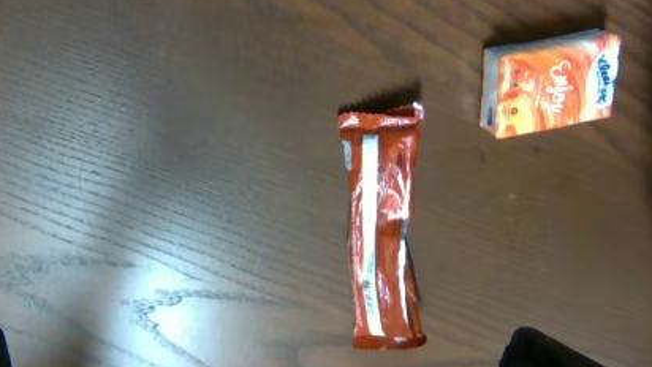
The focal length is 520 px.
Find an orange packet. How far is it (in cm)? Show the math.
Position in the image: (551, 76)
Opposite edges: (483, 95), (616, 72)
Apparent size = √((616 − 483)² + (95 − 72)²) = 135 px
Actual size ≈ 7.5 cm
Distance from the camera = focal length × actual size / apparent size = 520 × 7.5 / 135 = 28.9 cm
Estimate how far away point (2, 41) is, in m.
0.289
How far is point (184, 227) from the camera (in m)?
0.341
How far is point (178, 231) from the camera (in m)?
0.341
